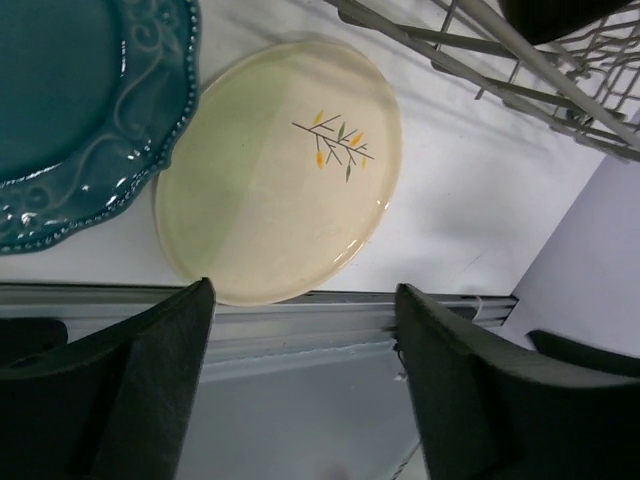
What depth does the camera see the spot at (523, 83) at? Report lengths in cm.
41.0 centimetres

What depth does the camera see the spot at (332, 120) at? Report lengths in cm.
29.2 centimetres

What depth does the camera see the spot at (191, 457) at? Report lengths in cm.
41.8 centimetres

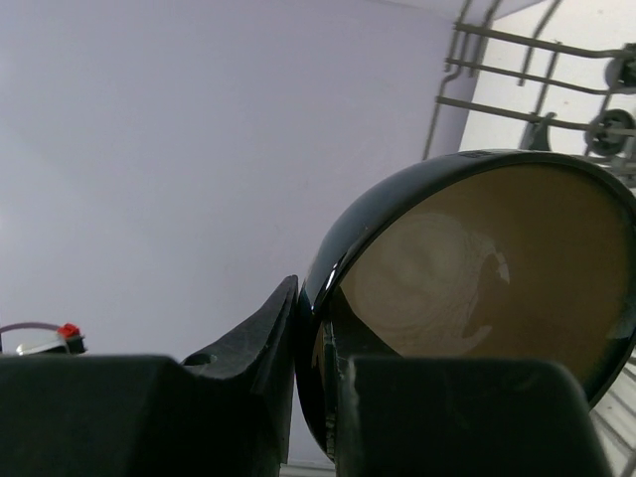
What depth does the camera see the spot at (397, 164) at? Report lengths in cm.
72.0 centimetres

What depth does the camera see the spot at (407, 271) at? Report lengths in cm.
15.8 centimetres

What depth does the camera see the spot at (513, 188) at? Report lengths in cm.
14.0 centimetres

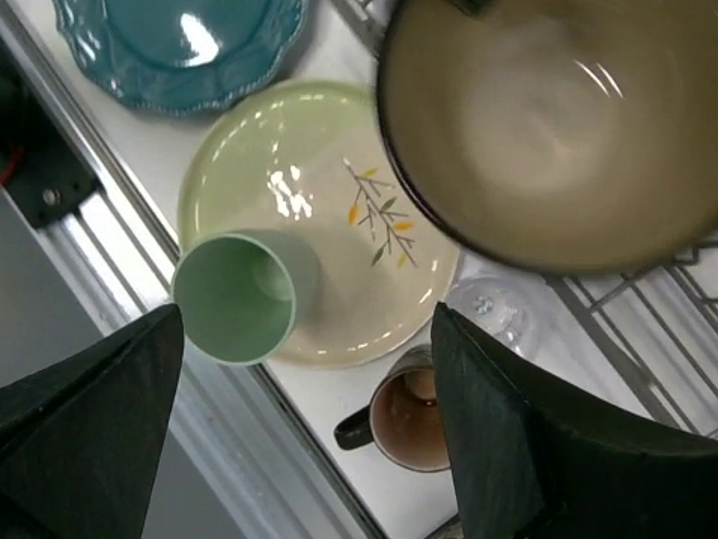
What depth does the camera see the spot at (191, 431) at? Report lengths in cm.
48.4 centimetres

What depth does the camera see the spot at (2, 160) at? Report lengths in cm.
45.5 centimetres

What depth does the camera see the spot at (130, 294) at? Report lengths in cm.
47.1 centimetres

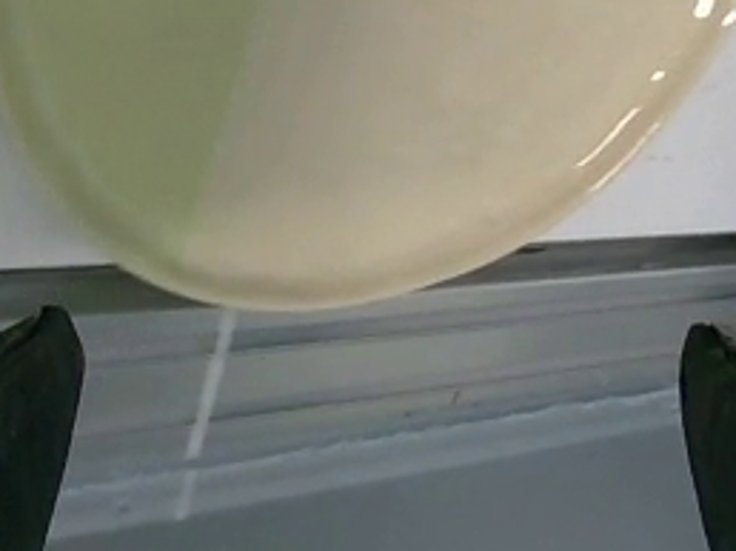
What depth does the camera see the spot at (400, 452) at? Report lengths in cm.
40.6 centimetres

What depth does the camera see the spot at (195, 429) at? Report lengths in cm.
34.9 centimetres

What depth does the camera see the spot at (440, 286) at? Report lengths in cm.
35.7 centimetres

